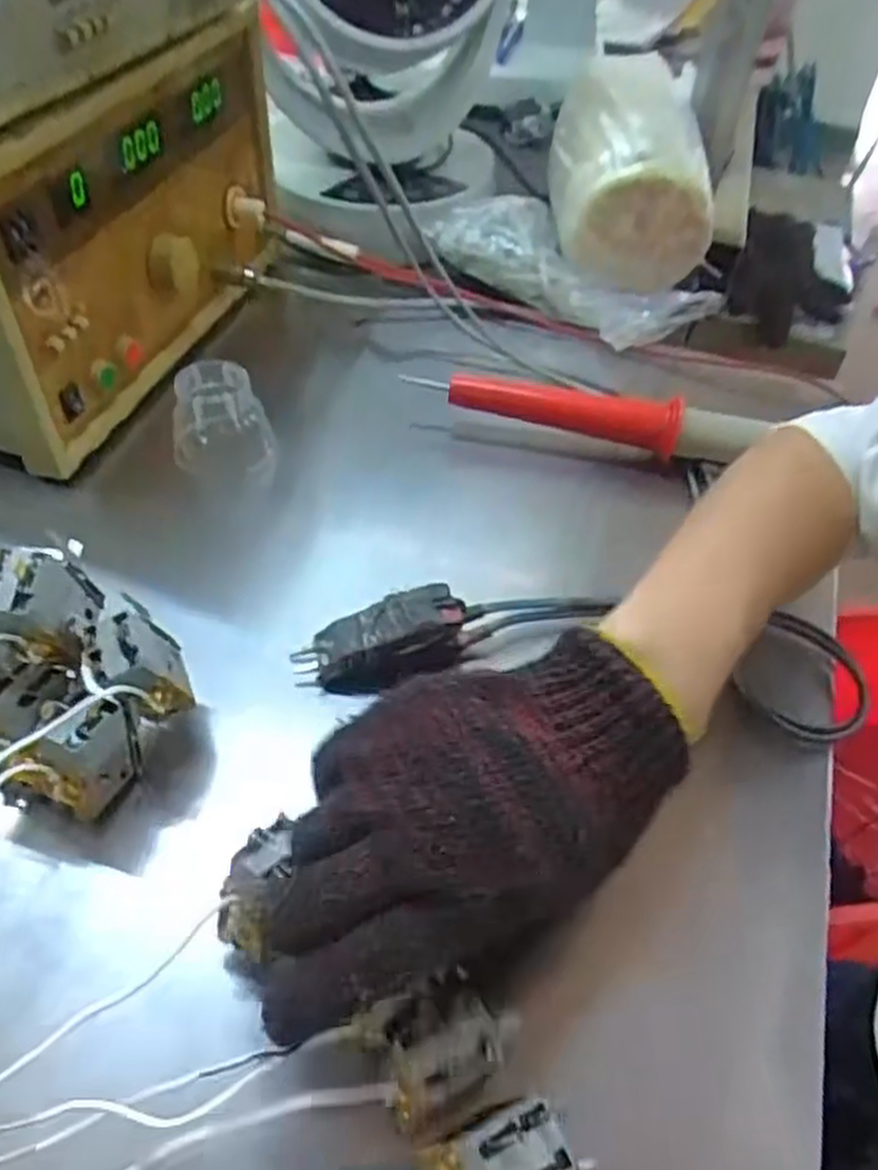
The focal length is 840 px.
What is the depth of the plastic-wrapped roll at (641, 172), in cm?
67.3
